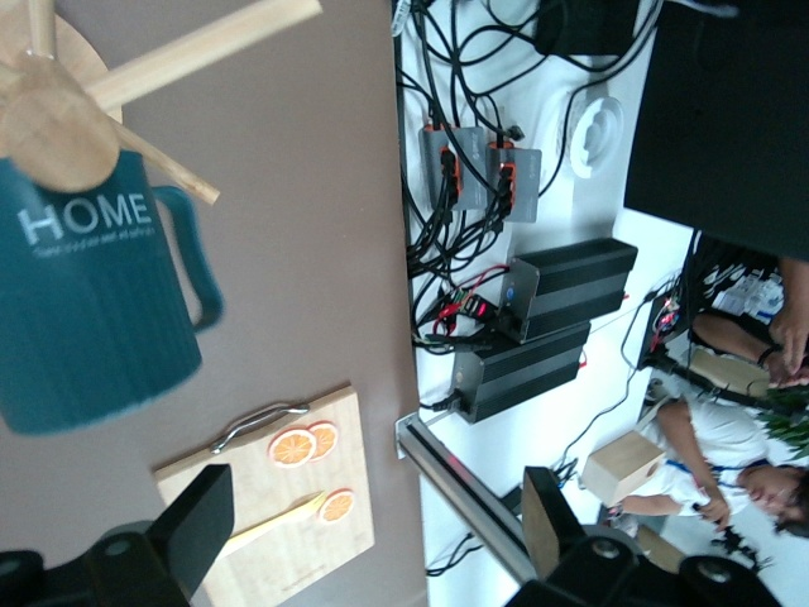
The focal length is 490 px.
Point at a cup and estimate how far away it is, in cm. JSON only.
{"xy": [96, 328], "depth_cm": 13.2}
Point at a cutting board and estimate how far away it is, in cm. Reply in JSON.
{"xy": [287, 559], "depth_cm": 67.6}
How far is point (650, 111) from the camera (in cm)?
57.7
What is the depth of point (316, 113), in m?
0.449
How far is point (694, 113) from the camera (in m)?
0.534
